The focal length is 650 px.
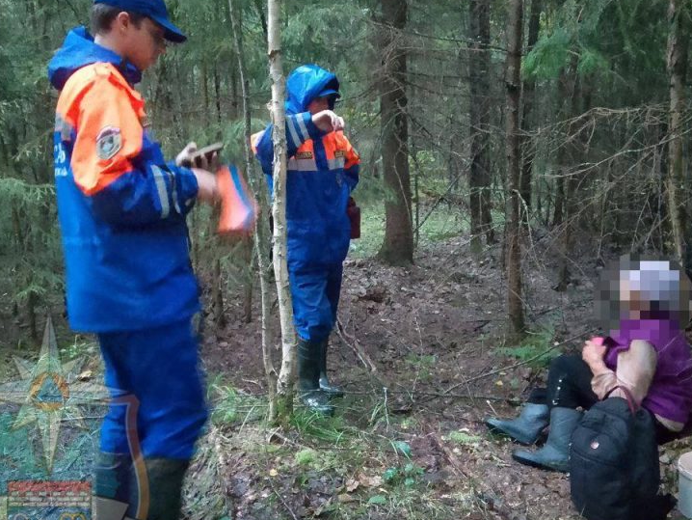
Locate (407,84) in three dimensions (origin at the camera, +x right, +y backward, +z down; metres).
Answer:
(0.82, -8.67, -2.32)

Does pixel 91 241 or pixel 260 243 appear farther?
pixel 260 243

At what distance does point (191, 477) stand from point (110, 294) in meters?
1.69

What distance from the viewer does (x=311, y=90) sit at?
4.56 metres

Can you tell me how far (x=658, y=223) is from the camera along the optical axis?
12.8ft

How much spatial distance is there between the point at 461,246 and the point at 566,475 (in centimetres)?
660

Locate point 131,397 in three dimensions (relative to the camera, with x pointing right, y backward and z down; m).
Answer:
(-0.91, -2.77, 0.59)

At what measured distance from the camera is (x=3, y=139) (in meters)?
6.98

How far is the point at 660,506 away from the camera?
10.9 ft

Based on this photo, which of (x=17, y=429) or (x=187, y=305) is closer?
(x=187, y=305)

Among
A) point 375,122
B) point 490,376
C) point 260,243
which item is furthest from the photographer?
point 375,122

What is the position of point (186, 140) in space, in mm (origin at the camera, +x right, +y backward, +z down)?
(-1538, -6373, -1152)

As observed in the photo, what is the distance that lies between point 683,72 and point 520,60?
1.45 meters

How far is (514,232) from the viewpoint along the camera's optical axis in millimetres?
5574

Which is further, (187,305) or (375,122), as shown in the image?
(375,122)

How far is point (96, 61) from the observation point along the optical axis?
8.54 ft

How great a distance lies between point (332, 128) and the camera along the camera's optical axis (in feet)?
13.6

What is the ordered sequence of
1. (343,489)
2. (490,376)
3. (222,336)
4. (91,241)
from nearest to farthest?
1. (91,241)
2. (343,489)
3. (490,376)
4. (222,336)

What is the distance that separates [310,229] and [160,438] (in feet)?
7.18

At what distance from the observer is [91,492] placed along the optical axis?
3460 millimetres

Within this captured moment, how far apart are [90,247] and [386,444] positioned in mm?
2309

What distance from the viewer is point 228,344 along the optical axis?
6596 mm

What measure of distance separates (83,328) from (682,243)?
4.62 metres
